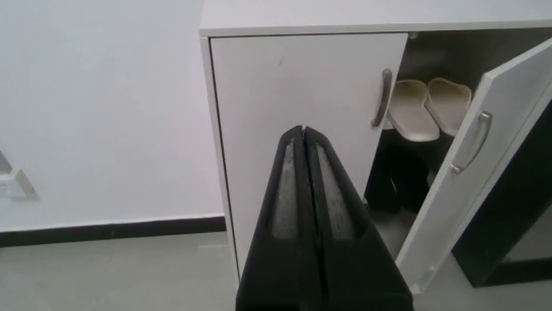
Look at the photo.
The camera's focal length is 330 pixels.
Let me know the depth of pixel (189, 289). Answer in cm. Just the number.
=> 105.2
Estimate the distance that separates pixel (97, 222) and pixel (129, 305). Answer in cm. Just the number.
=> 29.1
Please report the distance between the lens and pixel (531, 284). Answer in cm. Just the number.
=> 112.2
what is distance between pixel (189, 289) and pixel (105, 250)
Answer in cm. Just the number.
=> 33.0
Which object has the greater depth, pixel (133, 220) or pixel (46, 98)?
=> pixel (133, 220)
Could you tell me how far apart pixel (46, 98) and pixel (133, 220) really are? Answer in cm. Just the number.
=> 47.9
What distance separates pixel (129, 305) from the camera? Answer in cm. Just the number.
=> 101.6
